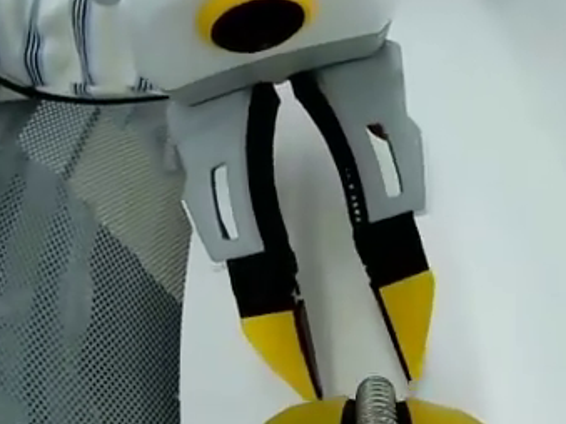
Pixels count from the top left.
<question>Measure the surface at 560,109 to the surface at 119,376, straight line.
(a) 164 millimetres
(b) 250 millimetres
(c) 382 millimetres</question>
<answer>c</answer>
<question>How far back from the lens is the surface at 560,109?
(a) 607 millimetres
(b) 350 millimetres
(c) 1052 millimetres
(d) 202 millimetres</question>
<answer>d</answer>
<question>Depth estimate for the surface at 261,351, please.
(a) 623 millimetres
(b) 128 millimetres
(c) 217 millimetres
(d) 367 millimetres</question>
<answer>b</answer>
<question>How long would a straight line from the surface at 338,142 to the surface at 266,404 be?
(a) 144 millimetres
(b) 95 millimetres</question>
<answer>a</answer>
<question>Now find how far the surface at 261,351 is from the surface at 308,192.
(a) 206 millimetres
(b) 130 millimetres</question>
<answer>b</answer>
